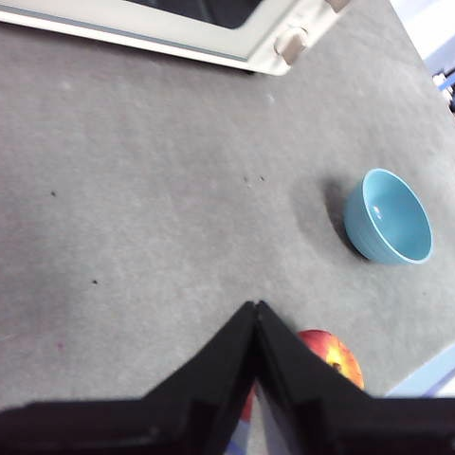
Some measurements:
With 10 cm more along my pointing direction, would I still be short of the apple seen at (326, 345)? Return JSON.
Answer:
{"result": true}
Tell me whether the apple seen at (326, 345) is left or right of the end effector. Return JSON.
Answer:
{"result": "right"}
